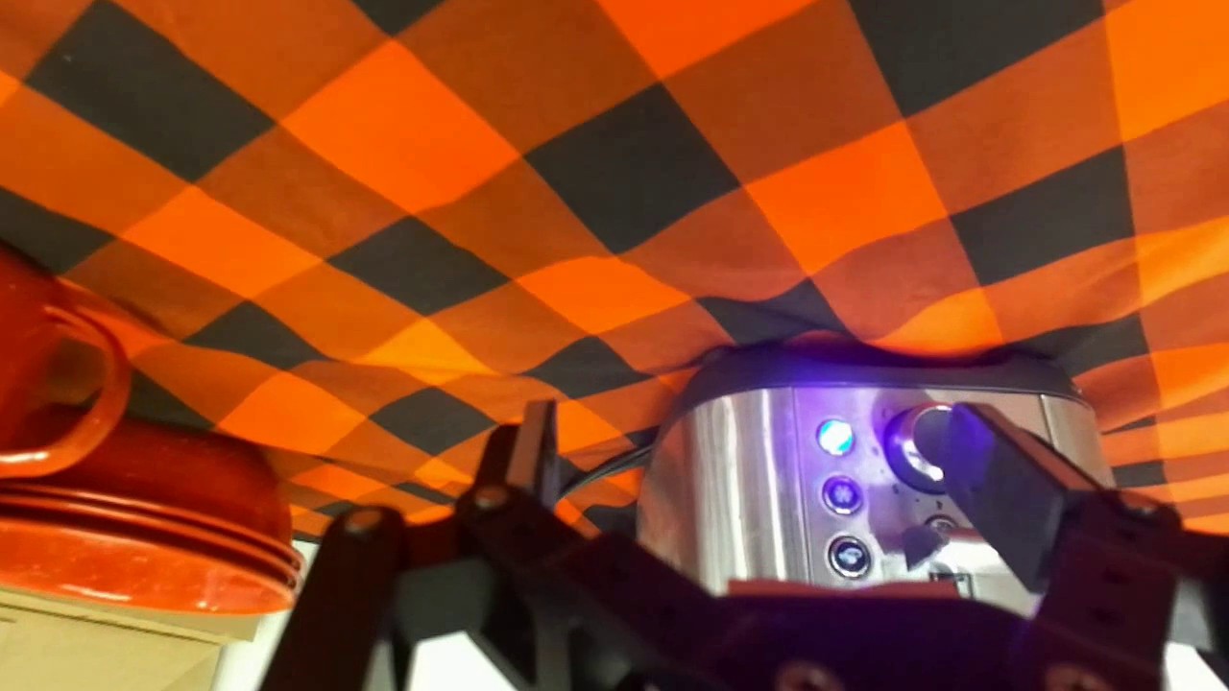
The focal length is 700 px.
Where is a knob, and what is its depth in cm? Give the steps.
Pixel: (919, 425)
Edge pixels: (913, 488), (919, 405)
Span in the image = √((919 − 913)² + (488 − 405)²) = 83 px
True span ≈ 2.6 cm
Depth = focal length × true span / span in the image = 700 × 2.6 / 83 = 21.9 cm
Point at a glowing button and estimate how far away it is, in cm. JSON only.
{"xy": [833, 430], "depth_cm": 22.5}
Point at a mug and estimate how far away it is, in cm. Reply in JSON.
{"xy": [40, 315], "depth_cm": 22.7}
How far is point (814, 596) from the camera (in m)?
0.097
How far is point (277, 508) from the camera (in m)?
0.324
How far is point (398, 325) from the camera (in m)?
0.247
